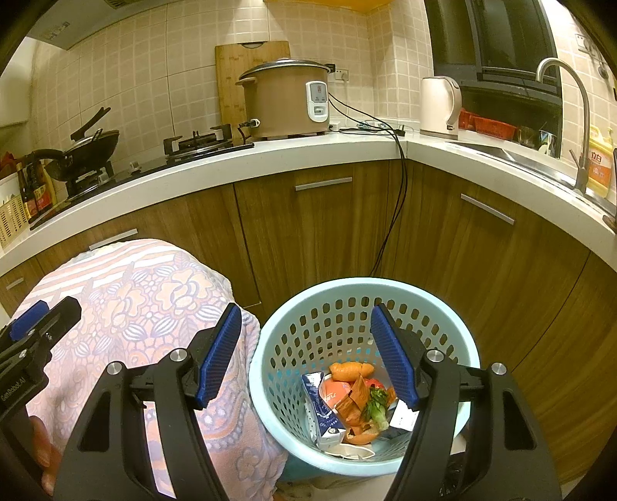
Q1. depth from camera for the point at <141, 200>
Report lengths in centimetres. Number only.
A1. 37.7

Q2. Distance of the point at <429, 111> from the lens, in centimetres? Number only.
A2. 67.0

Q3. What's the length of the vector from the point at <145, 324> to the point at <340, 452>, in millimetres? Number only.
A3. 327

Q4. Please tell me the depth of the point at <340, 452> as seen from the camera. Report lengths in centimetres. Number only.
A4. 25.9

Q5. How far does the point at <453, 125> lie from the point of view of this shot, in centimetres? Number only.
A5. 64.8

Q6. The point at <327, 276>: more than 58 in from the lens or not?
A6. no

